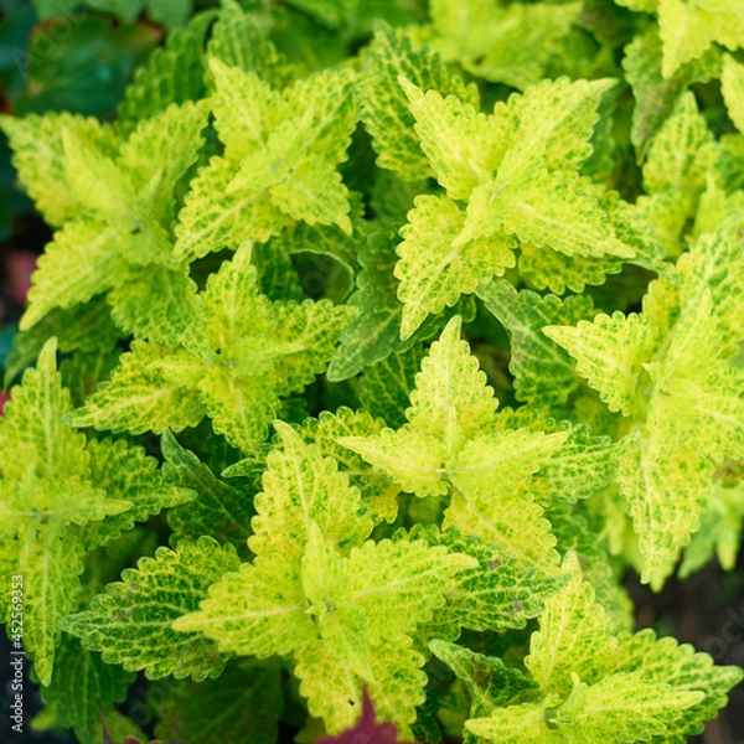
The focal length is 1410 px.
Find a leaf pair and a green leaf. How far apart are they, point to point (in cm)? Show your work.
Leaf pair: pixel (327, 592), depth ≈ 47.0 cm
Green leaf: pixel (156, 613), depth ≈ 48.9 cm
Gap across the image ≈ 6.1 cm
Depth gap = 48.9 − 47.0 = 1.9 cm
Total distance = √(gap across the image² + depth gap²) = √(6.1² + 1.9²) = 6.4 cm
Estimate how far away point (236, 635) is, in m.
0.469
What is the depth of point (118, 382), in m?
0.525
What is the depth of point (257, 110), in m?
0.543
